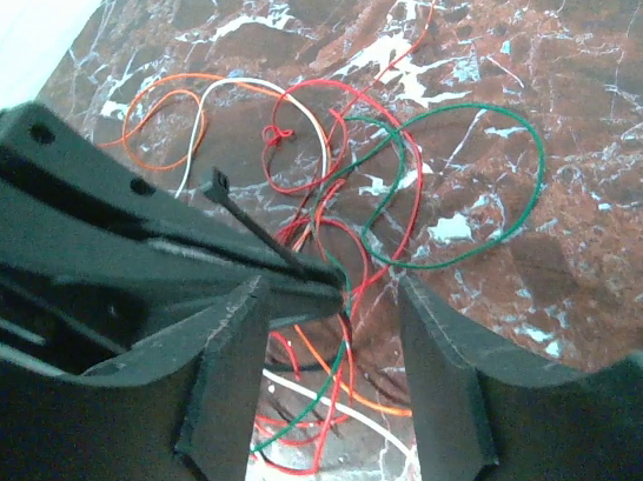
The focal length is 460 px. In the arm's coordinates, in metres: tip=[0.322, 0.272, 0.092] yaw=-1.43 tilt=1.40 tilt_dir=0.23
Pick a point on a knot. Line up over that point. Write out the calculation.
Knot: at (274, 134)
Where the gripper would land: (344, 301)
Gap right in the picture ~ -0.078 m
Gap up in the picture ~ 0.147 m
Picture right, in the arm's axes = (cos(yaw), sin(yaw)) = (cos(-1.43), sin(-1.43)) = (0.140, -0.990)
Picture up, in the arm's axes = (-sin(yaw), cos(yaw)) = (0.990, 0.140)
Move = gap right * picture right + gap up * picture up = -0.078 * (0.140, -0.990) + 0.147 * (0.990, 0.140) = (0.135, 0.098) m
Target = tip + move = (0.322, 0.272) + (0.135, 0.098) = (0.457, 0.370) m
Length of the move = sqrt(0.135**2 + 0.098**2) = 0.167 m
Lined up before moving (within 0.02 m)? 0.167 >= 0.02, so no
